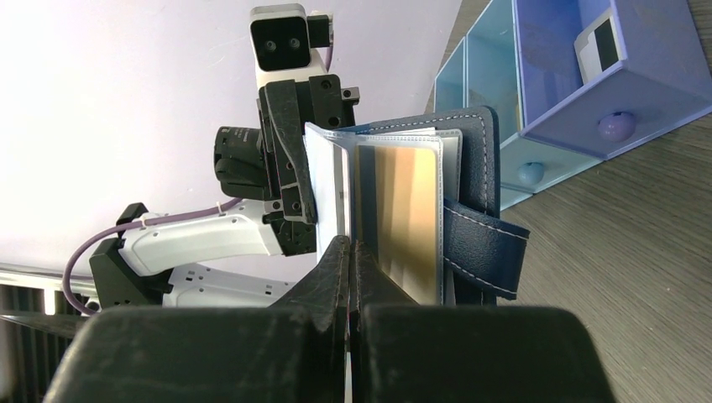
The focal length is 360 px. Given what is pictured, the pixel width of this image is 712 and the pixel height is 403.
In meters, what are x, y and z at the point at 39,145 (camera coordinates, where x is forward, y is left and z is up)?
(0.680, 0.602, 0.108)

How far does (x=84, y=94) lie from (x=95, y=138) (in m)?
0.083

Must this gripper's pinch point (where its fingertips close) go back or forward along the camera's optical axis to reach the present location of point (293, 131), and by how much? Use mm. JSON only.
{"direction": "forward", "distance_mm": 95}

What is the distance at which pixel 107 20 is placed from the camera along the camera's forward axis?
60.8 cm

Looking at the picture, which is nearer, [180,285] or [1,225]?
[180,285]

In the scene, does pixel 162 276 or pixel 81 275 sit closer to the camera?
pixel 162 276

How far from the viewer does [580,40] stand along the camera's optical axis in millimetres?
286

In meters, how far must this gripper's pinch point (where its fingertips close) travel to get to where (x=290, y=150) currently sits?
0.104

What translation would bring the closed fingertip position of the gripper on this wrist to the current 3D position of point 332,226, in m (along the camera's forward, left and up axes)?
(0.005, 0.008, 0.007)

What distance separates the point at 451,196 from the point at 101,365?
102 mm

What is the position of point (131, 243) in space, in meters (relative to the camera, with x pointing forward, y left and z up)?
(0.401, 0.252, -0.045)

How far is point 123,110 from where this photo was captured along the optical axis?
0.671 m

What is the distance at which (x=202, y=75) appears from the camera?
663mm

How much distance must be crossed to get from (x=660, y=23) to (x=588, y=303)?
18.4cm

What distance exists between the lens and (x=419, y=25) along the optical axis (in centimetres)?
66.8

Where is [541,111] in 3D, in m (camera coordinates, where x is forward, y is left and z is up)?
(0.256, -0.130, 0.065)

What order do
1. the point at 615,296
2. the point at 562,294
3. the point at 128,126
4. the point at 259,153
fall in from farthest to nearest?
the point at 128,126 > the point at 259,153 > the point at 562,294 > the point at 615,296

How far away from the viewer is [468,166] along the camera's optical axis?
0.116 m

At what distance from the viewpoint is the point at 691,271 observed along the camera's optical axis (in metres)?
0.201

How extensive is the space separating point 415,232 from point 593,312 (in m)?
0.207

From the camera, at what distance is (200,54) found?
648mm

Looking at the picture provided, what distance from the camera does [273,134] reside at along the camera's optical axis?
0.264m

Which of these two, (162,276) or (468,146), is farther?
(162,276)

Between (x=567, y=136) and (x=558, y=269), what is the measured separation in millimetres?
111

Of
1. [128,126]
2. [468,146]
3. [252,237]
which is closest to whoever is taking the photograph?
[468,146]

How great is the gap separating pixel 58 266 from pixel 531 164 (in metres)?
0.959

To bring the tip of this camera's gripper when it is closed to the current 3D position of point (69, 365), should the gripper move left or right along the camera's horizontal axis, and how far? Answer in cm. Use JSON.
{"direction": "left", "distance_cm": 2.2}
